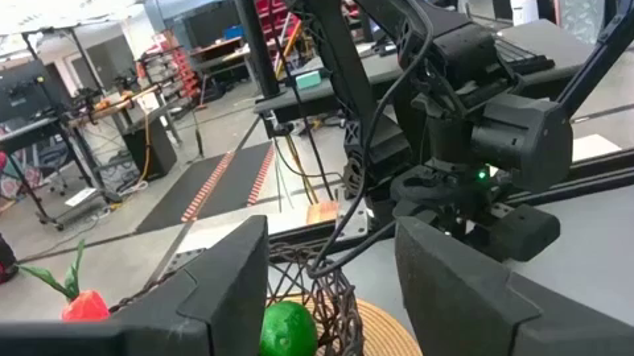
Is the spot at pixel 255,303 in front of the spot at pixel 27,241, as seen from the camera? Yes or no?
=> yes
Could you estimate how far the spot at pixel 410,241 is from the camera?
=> about 9.5 cm
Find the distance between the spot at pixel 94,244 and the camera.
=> about 316.7 cm
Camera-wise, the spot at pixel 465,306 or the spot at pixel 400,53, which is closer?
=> the spot at pixel 465,306
